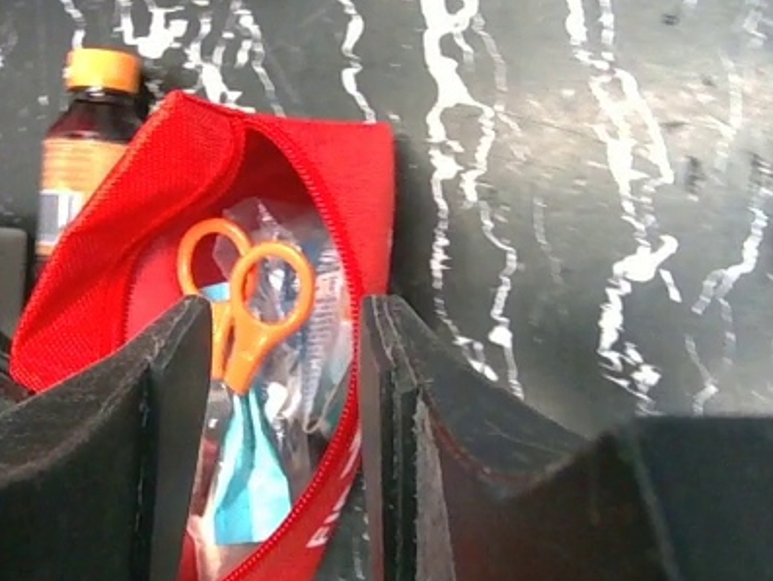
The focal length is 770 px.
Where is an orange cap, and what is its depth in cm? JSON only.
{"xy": [96, 69], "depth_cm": 31.7}
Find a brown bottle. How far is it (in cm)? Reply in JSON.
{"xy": [86, 139], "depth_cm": 30.9}
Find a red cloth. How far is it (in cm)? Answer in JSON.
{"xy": [203, 156], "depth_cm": 18.8}
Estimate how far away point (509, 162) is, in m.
0.292
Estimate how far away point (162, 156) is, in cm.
18.2
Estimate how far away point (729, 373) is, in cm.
26.6
